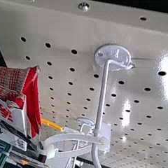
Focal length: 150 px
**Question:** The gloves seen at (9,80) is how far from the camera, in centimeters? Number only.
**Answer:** 9.1

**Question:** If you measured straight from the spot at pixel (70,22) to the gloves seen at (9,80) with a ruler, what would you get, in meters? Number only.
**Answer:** 0.074

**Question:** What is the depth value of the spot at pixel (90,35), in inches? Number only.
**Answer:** 5.4

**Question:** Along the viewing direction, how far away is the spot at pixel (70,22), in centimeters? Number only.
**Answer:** 13.2

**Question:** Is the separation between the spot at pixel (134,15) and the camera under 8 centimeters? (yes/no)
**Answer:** no

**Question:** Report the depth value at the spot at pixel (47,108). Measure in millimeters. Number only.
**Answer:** 295

